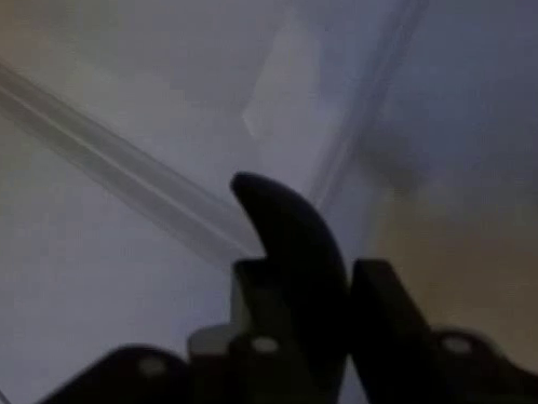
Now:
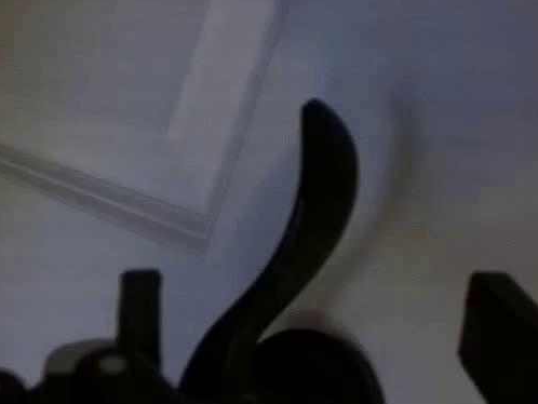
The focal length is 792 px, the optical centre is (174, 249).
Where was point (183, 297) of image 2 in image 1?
hidden
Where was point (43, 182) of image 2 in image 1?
[63, 138]
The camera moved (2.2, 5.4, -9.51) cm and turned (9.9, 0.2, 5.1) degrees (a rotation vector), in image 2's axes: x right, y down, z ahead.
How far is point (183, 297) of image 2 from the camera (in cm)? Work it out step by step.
Match in image 1: hidden, so can't triangulate
Depth by eye ~ 35.1 cm
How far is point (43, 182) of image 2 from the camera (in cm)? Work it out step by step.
Match in image 1: (63, 138)
Lens distortion: small
With the camera's turn undone = (63, 138) rotated by (-9.9, -0.2, -5.1) degrees = (58, 286)
Disparity in y = 286 - 182 = 104 px
Pixels from centre = 286 - 249 = 37 px
Depth = (focal length * move down - pixels from centre * move ahead) / disparity = (792 * 5.4 - 37 * (-9.51)) / 104 = (4276.8 - (-351.87)) / 104 = 4628.67 / 104 = 44.5 cm
